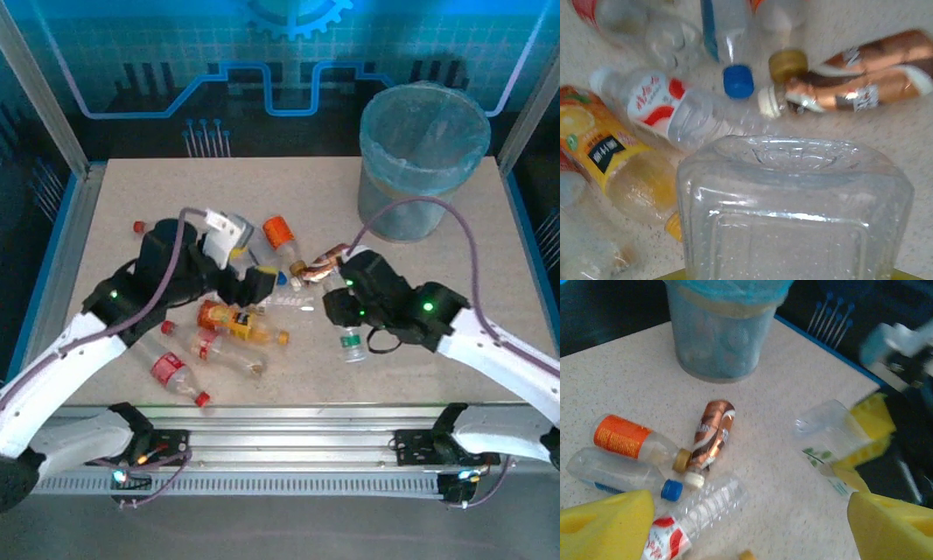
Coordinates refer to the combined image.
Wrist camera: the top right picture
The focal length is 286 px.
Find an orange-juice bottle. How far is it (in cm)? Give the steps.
Location: (608, 154)
Opposite edges: (590, 174), (628, 132)
Apparent size = √((628 − 590)² + (174 − 132)²) = 57 px
True size ≈ 5.2 cm
Depth = focal length × true size / apparent size = 286 × 5.2 / 57 = 26.1 cm
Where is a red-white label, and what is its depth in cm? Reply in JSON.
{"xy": [653, 98], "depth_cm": 25.8}
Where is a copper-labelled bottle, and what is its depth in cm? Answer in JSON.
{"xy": [870, 70], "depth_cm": 24.5}
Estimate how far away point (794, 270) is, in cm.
6.7
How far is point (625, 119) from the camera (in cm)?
29.1
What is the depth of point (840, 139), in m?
0.293
